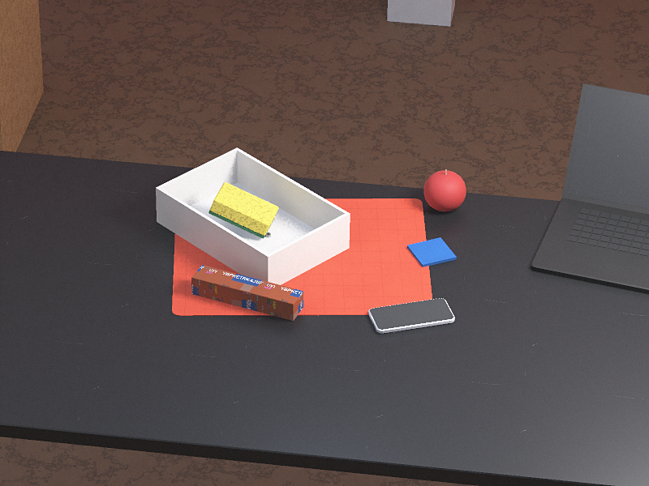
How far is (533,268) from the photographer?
14.941ft

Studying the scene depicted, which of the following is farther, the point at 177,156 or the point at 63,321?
the point at 177,156

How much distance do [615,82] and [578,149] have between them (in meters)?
2.01

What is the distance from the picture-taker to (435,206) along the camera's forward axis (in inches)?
184.42

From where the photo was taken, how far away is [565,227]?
465.4 cm

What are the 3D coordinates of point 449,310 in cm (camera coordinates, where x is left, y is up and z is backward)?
(-21.8, -11.8, -444.0)

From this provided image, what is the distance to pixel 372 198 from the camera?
474.6 cm

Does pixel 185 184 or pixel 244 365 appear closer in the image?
pixel 244 365

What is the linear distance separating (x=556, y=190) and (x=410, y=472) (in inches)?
88.76

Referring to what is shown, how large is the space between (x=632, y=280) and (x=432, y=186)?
41.7 centimetres

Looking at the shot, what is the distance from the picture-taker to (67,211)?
469.4 cm

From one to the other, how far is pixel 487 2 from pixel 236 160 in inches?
95.75

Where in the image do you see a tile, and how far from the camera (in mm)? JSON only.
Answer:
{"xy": [431, 252], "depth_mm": 4591}

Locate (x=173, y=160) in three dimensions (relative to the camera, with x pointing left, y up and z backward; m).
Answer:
(0.377, 0.205, -6.354)

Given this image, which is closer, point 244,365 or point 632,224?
point 244,365

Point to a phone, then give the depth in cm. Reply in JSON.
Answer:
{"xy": [411, 315], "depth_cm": 442.6}

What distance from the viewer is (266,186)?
471.1cm

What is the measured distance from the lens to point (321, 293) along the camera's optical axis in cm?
449.0

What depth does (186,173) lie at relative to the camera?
15.309 feet
